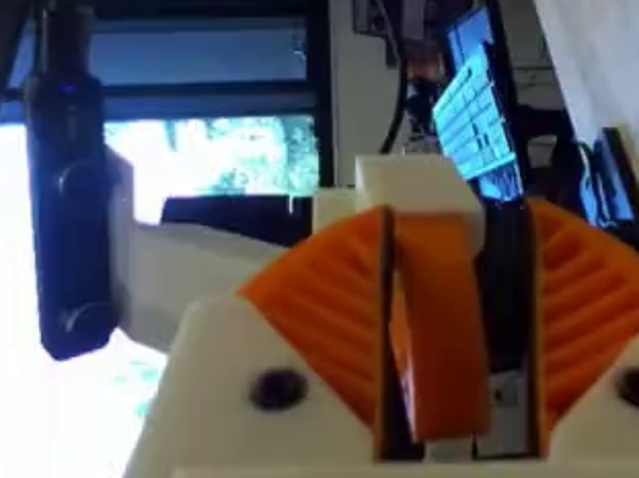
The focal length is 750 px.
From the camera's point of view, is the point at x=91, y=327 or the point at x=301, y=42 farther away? the point at x=301, y=42
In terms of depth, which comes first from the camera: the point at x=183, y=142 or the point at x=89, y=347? the point at x=89, y=347
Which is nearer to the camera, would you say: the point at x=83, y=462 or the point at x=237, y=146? the point at x=83, y=462
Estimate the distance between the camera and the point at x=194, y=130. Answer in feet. 12.1 ft
